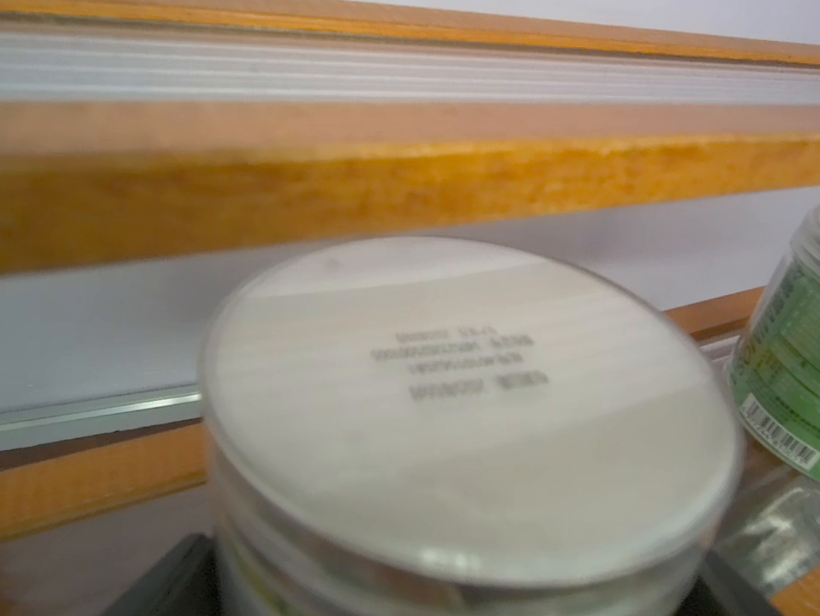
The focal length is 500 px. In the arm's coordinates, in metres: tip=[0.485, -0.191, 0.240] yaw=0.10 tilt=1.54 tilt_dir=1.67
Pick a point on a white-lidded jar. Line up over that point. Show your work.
White-lidded jar: at (462, 416)
Going straight down, the gripper lands at: (436, 544)
Gap right in the picture ≈ 0.000 m
Gap up in the picture ≈ -0.002 m
Picture right, in the arm's axes = (cos(yaw), sin(yaw)) = (cos(0.10), sin(0.10)) = (0.995, 0.100)
Picture up, in the arm's axes = (-sin(yaw), cos(yaw)) = (-0.100, 0.995)
Move = gap right * picture right + gap up * picture up = 0.000 * (0.995, 0.100) + (-0.002) * (-0.100, 0.995) = (0.000, -0.002) m
New position = tip + move = (0.485, -0.191) + (0.000, -0.002) = (0.485, -0.193) m
Distance to move = sqrt(0.000^2 + (-0.002)^2) = 0.002 m
Lined up before moving (within 0.02 m)? 0.002 < 0.02, so yes
